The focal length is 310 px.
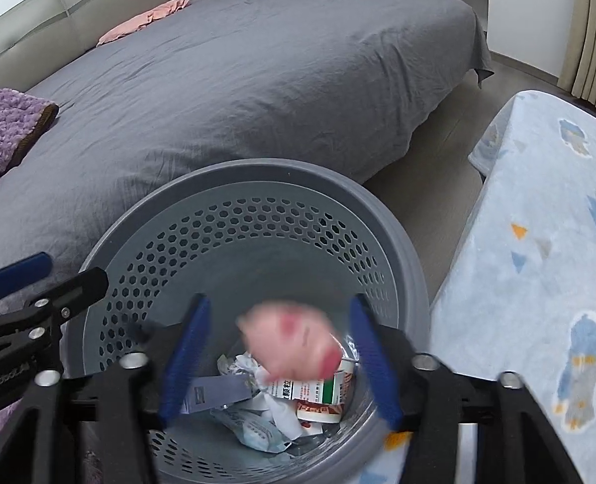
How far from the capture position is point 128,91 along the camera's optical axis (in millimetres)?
432

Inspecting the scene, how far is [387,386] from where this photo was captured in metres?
0.073

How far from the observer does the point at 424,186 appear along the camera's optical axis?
867 millimetres

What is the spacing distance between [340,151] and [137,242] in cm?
34.7

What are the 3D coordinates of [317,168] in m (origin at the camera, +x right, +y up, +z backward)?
(0.015, 0.058, -0.238)

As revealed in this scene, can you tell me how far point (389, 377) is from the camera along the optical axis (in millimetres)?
74

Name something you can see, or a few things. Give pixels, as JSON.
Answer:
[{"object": "blue patterned blanket", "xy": [576, 265]}, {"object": "blurred pink pig toy", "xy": [290, 345]}]

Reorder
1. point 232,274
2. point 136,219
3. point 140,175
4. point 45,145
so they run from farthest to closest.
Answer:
point 45,145 → point 232,274 → point 140,175 → point 136,219

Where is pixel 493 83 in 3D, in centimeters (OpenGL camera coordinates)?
(105.2, 81.8, -121.4)

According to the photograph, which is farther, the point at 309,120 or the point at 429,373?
the point at 309,120

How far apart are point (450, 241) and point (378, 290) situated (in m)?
0.620

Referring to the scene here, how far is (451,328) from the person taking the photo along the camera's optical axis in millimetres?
164

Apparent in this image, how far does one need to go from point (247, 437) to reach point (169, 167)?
0.308 metres

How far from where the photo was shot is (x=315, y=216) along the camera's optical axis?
10.44 inches

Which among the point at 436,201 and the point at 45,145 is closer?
the point at 45,145

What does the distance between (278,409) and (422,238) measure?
0.593 m

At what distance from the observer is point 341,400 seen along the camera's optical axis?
288 millimetres

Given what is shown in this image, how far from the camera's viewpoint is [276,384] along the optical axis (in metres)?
0.329
